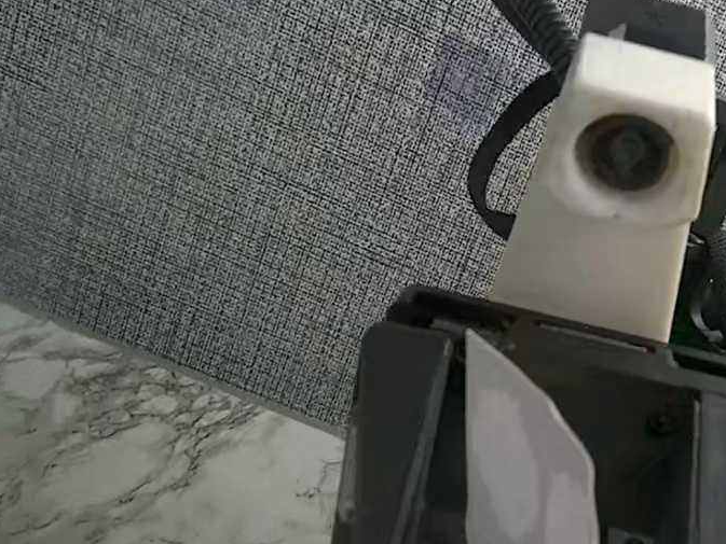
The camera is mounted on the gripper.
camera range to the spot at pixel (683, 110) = 13.6 cm
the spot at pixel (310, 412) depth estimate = 81.0 cm
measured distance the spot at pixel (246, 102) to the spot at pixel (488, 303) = 58.6 cm
